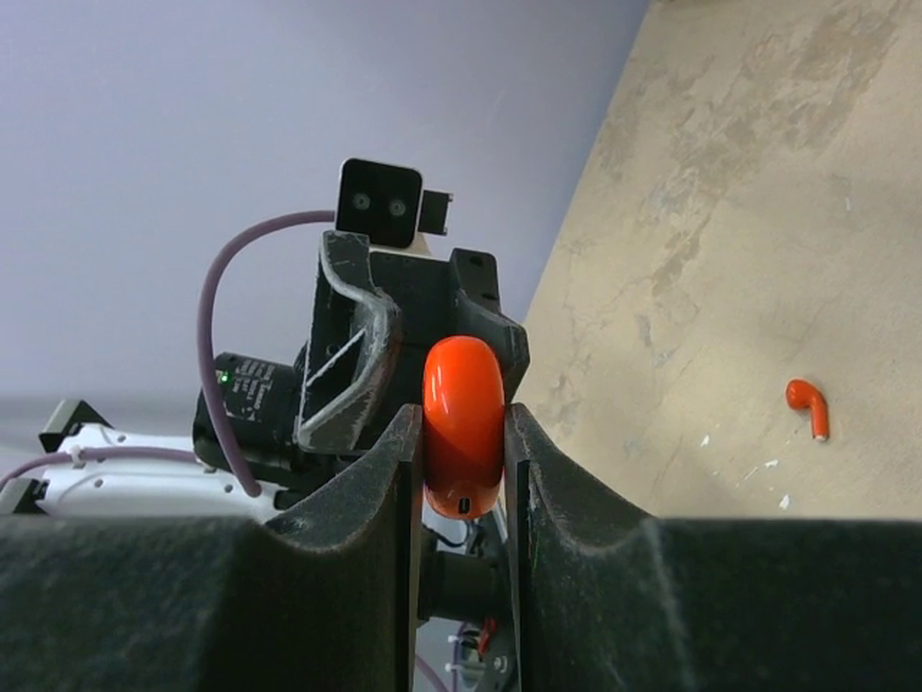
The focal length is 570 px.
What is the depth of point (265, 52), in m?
0.628
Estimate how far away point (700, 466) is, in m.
0.345
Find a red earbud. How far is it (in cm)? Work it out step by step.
Location: (801, 395)
Opposite edges: (791, 381), (829, 430)
Size in pixels = √((829 - 791)² + (430 - 381)²) = 62 px
Physical size ≈ 2.8 cm
Depth = focal length · physical size / size in pixels = 570 · 2.8 / 62 = 25.7 cm
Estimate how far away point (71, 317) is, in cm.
71.1
